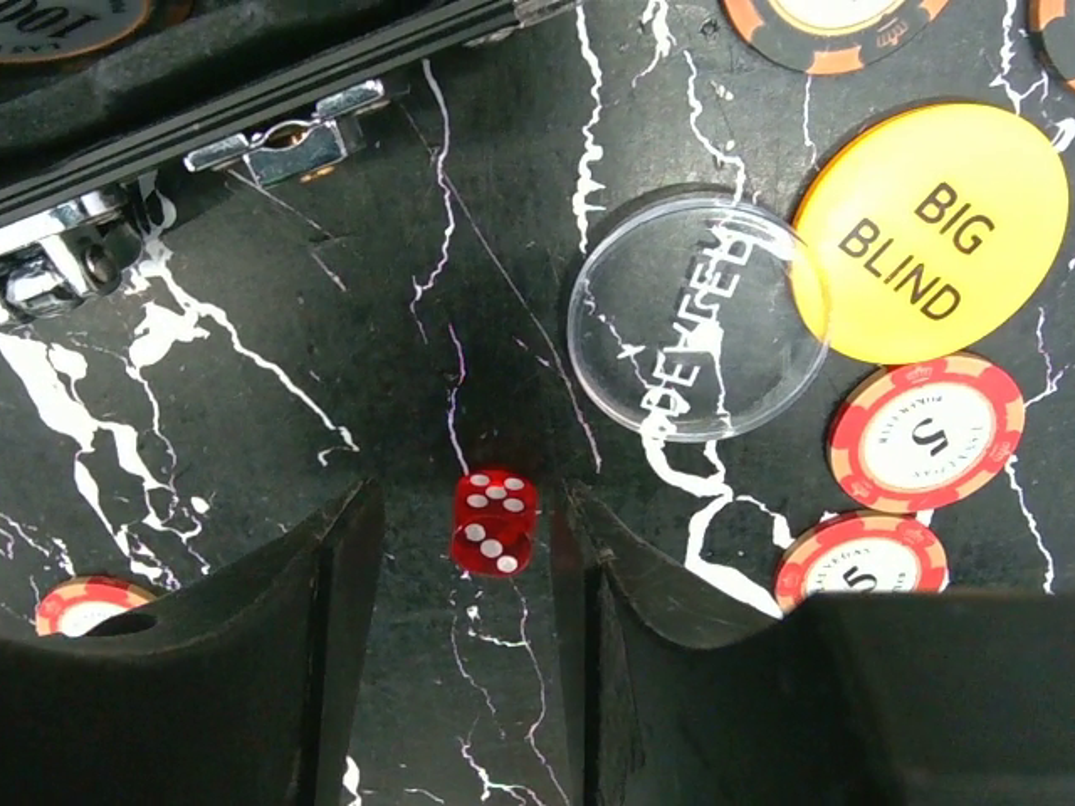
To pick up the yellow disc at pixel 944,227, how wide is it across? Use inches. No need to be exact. around 2 in
